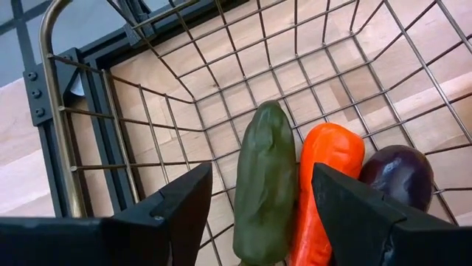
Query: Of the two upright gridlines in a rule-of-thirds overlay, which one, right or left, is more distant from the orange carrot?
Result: left
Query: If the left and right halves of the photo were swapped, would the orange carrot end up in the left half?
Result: yes
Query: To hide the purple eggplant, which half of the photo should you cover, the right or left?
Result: right
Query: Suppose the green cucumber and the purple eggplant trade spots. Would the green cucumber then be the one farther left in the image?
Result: no
